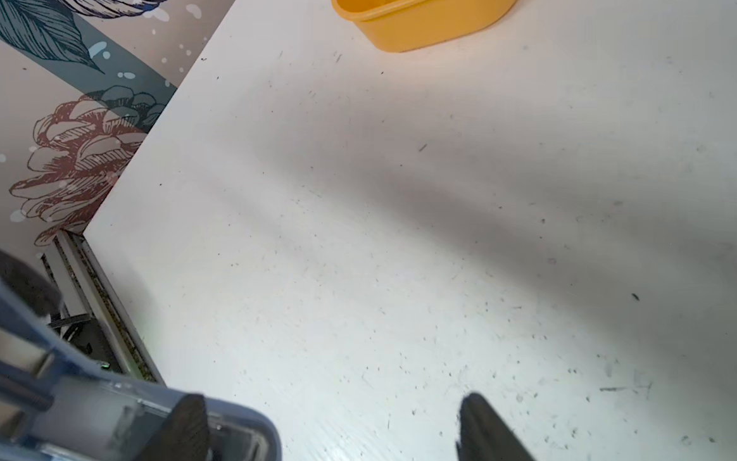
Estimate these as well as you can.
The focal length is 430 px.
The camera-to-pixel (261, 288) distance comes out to 380 mm.
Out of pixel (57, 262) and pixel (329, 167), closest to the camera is pixel (329, 167).
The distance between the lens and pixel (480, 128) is 325 mm.
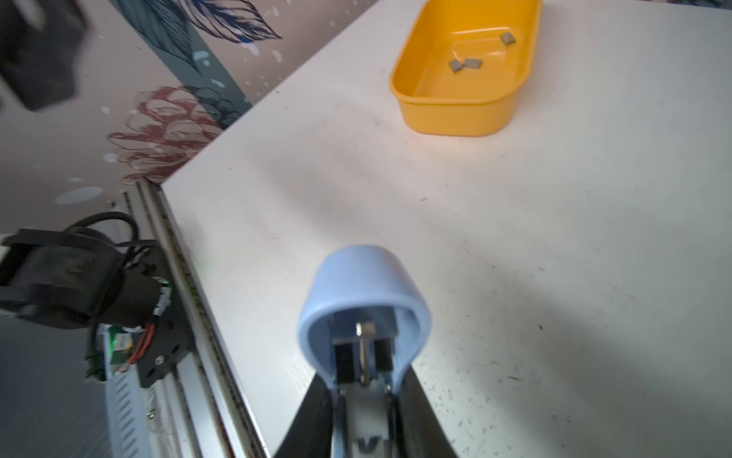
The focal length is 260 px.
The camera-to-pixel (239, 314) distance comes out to 321 mm.
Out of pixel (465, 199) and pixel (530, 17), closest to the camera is pixel (465, 199).
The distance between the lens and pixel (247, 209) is 403 mm.
